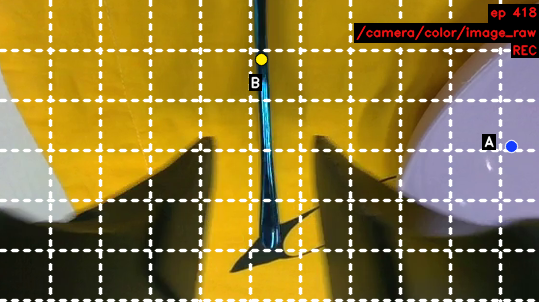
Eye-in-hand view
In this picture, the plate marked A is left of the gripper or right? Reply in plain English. Going by the photo, right.
